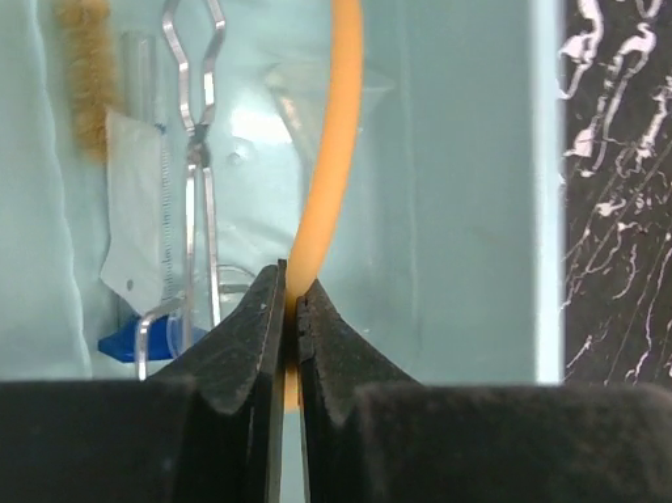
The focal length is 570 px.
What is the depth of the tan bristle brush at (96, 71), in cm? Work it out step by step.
Actual size ≈ 2.5 cm
Opposite edges: (67, 75), (115, 69)
Size in pixels = √((115 − 67)² + (75 − 69)²) = 48 px
Depth = focal length × actual size ÷ size in pixels = 570 × 2.5 ÷ 48 = 29.7 cm
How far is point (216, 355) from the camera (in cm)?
8.7
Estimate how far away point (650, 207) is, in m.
0.385
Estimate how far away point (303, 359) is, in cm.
8.6
